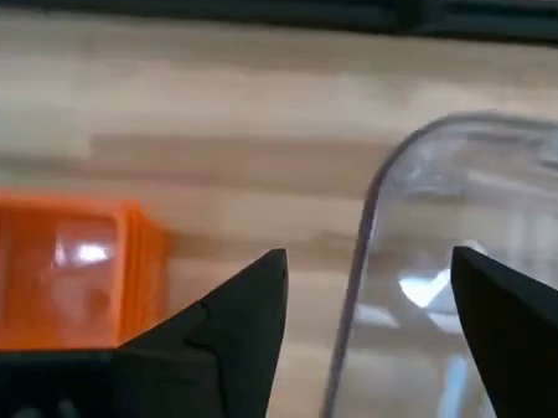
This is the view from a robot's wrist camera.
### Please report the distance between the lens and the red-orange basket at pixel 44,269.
Approximately 24 cm.

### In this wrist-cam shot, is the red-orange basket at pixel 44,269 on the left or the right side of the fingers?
Left.

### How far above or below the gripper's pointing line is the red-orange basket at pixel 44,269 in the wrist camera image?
7 cm down.

